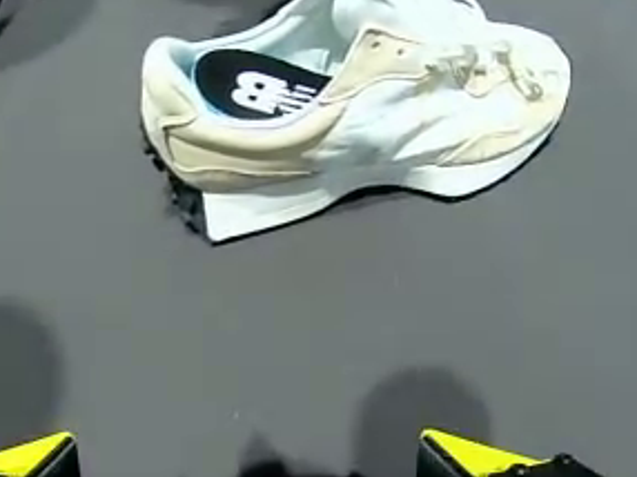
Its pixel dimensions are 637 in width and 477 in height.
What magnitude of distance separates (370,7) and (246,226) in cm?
14.8

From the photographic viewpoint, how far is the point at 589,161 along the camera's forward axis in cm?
30.9

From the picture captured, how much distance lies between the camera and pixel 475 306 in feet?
0.869

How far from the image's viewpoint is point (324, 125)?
22.6 centimetres

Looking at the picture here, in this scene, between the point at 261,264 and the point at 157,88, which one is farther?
the point at 261,264

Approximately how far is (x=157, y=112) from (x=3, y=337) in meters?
0.194

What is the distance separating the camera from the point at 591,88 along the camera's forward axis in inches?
13.54

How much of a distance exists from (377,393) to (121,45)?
37.8cm

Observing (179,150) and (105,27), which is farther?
(105,27)

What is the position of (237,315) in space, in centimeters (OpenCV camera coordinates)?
(-4.7, 4.5, 26.9)

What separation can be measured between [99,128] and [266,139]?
0.645 ft

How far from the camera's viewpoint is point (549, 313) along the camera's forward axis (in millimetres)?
260

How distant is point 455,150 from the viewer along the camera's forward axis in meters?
0.268

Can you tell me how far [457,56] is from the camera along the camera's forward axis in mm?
230

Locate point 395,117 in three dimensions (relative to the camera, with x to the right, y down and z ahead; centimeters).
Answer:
(4.1, -6.4, 24.1)

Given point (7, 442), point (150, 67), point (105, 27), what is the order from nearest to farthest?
point (150, 67), point (7, 442), point (105, 27)

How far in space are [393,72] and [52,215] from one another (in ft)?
0.845

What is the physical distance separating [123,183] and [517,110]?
272 millimetres

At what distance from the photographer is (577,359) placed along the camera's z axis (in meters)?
0.246

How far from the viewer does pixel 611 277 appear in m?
0.268

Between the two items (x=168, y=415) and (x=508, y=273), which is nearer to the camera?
(x=168, y=415)

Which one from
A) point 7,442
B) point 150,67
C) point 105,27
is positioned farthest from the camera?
point 105,27

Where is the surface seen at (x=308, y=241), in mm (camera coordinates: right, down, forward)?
(-6, 2, 289)
